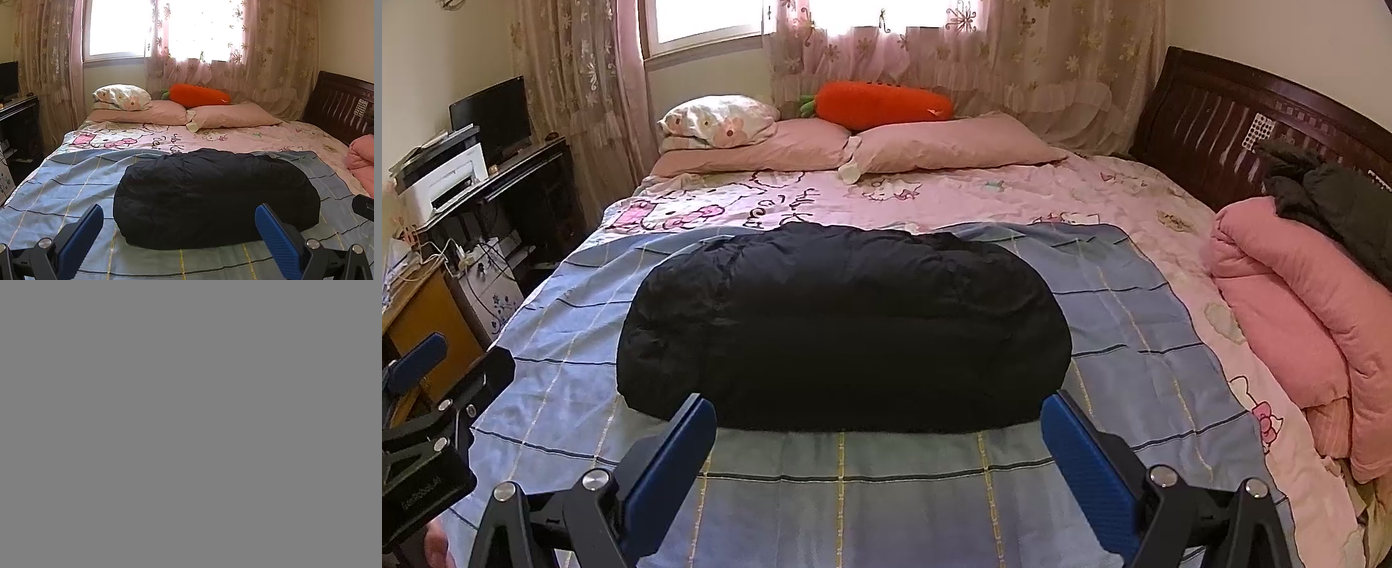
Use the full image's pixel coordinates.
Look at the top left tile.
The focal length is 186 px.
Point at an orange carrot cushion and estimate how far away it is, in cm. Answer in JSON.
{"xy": [196, 95], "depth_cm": 133.6}
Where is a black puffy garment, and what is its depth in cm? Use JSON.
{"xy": [214, 199], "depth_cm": 39.1}
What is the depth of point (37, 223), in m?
0.380
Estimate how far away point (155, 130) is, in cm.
108.8
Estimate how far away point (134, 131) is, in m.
1.036
